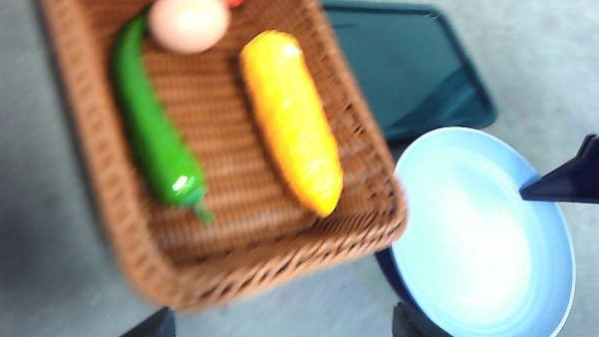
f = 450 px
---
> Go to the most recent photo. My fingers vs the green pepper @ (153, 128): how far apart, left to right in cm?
left 8.3
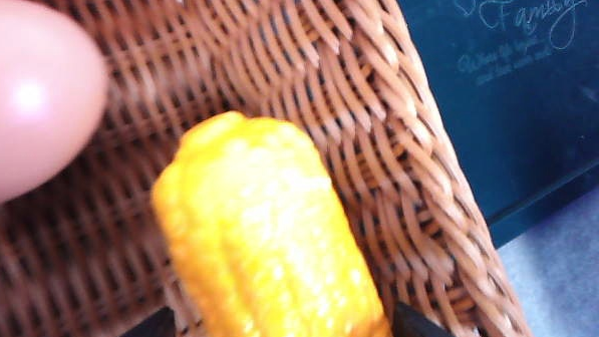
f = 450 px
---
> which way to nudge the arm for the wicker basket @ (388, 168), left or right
right
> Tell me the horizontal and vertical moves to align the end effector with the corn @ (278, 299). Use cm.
left 0.3 / up 1.6
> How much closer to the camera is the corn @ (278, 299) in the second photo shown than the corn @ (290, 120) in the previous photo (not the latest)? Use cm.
21.5
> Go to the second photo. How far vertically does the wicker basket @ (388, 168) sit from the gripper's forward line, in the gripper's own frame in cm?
up 3.9
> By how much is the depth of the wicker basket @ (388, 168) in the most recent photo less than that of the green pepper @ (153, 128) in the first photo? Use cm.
16.1
